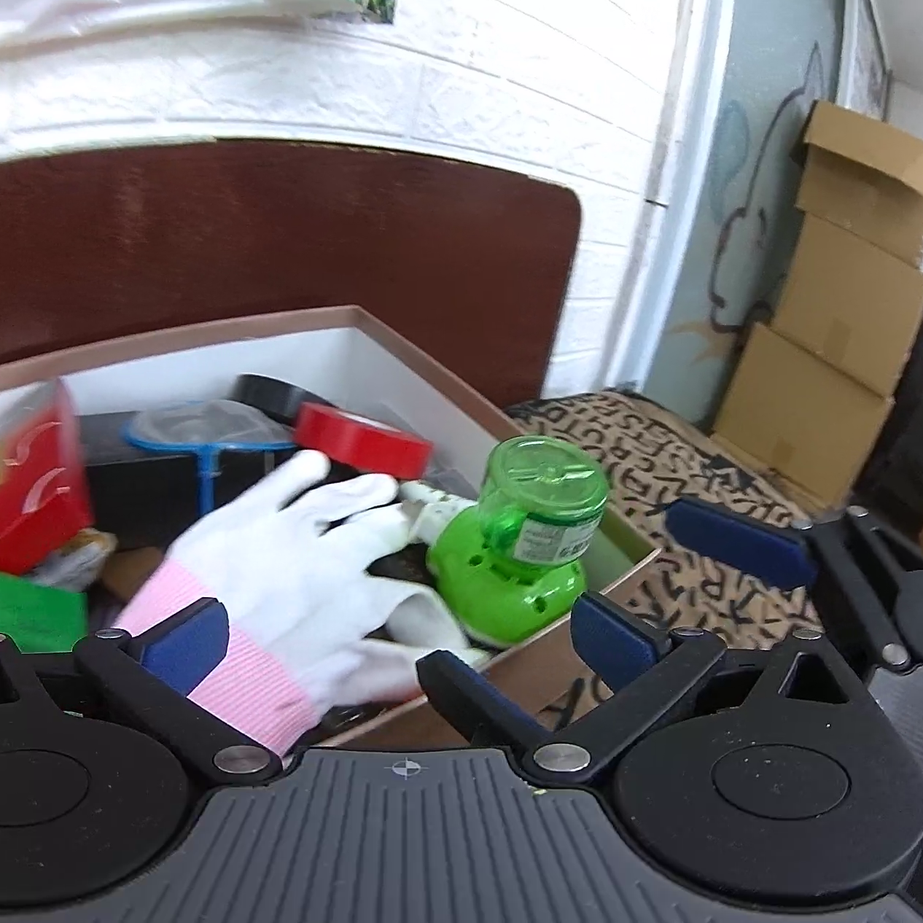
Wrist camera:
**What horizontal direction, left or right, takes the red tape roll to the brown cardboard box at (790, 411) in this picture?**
right

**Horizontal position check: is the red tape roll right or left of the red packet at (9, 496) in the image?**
right

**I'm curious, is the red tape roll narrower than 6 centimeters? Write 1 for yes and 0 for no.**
1

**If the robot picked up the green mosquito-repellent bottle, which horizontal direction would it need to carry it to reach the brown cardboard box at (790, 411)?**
right

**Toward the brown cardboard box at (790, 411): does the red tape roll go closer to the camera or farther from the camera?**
farther

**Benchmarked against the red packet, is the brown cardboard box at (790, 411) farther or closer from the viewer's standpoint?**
farther

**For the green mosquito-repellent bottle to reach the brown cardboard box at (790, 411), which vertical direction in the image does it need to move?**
up

